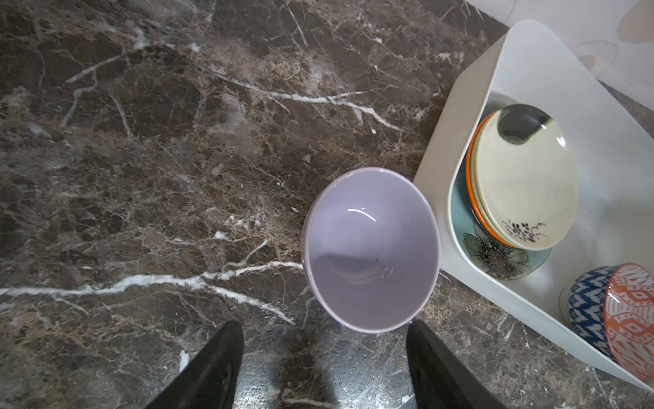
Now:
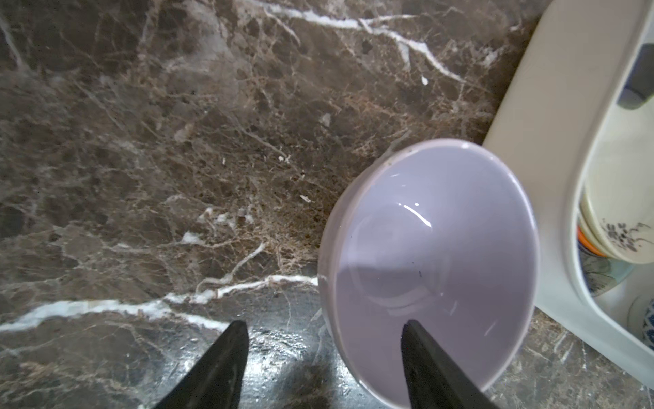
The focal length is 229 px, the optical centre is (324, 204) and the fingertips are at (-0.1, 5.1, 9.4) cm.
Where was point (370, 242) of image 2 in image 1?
[339, 238]
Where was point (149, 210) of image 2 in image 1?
[195, 217]
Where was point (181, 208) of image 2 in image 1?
[214, 216]
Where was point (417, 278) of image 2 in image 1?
[374, 262]
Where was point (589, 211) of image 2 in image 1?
[488, 213]
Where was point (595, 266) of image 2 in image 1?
[516, 257]
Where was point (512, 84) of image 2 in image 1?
[435, 130]
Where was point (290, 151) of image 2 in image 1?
[284, 179]
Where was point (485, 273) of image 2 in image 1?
[412, 256]
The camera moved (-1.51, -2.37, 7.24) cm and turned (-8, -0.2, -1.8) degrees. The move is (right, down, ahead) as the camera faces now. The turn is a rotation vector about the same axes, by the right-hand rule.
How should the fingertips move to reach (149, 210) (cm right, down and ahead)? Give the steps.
Match in image 1: (195, 217)
Lens distortion: small
Without the rotation = (195, 217) rotated by (8, 0.2, 1.8) degrees = (196, 181)
Disparity in x = 196 − 149 = 47 px
Pixels from centre = 196 − 324 = -128 px
Depth = (focal length × move right − pixels from centre × move ahead) / disparity = (229 × (-1.51) − (-128) × 7.24) / 47 = (-345.79 − (-926.72)) / 47 = 580.93 / 47 = 12.4 cm
Right of the camera = (x − centre x) × depth / focal length = (149 − 324) × 12.4 / 229 = -9.5 cm
Down from the camera = (y − centre y) × depth / focal length = (210 − 204) × 12.4 / 229 = 0.3 cm
From the fingertips = (right, down, depth) − fingertips = (-9.5, 0.3, 12.4) − (-0.1, 5.1, 9.4) = (-9.4, -4.8, 3.0) cm
Between the fingers? no
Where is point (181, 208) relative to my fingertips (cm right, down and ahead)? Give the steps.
Match in image 1: (214, 216)
Lens distortion: small
Without the rotation = (214, 216) rotated by (8, 0.2, 1.8) degrees = (215, 181)
Disparity in x = 215 − 181 = 34 px
Pixels from centre = 215 − 324 = -109 px
Depth = (focal length × move right − pixels from centre × move ahead) / disparity = (229 × (-1.51) − (-109) × 7.24) / 34 = (-345.79 − (-789.16)) / 34 = 443.37 / 34 = 13.0 cm
Right of the camera = (x − centre x) × depth / focal length = (181 − 324) × 13.0 / 229 = -8.1 cm
Down from the camera = (y − centre y) × depth / focal length = (208 − 204) × 13.0 / 229 = 0.2 cm
From the fingertips = (right, down, depth) − fingertips = (-8.1, 0.2, 13.0) − (-0.1, 5.1, 9.4) = (-8.0, -4.9, 3.6) cm
Between the fingers? no
